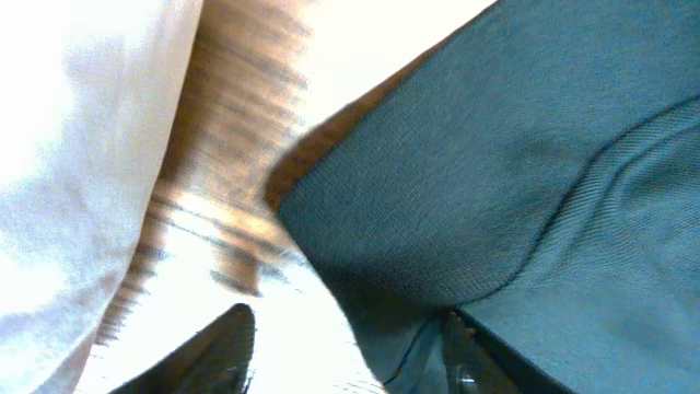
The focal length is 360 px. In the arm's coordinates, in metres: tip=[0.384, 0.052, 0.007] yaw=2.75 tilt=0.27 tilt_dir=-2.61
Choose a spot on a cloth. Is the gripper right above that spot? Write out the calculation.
Cloth: pixel (499, 204)
Spot straight below the gripper: (340, 294)
Offset right in the image: about 0.051 m
Offset up in the image: about 0.026 m
Image right, in the arm's axes = (cos(yaw), sin(yaw)) = (cos(2.75), sin(2.75)) = (-0.924, 0.382)
Image up, in the arm's axes = (-sin(yaw), cos(yaw)) = (-0.382, -0.924)
Move = offset right * image right + offset up * image up = 0.051 * (-0.924, 0.382) + 0.026 * (-0.382, -0.924) = (-0.057, -0.005) m
Goal = tip + move = (0.384, 0.052) + (-0.057, -0.005) = (0.327, 0.047) m
Distance to move = sqrt((-0.057)^2 + (-0.005)^2) = 0.057 m
Lined up (within 0.02 m)? 0.057 >= 0.02, so no
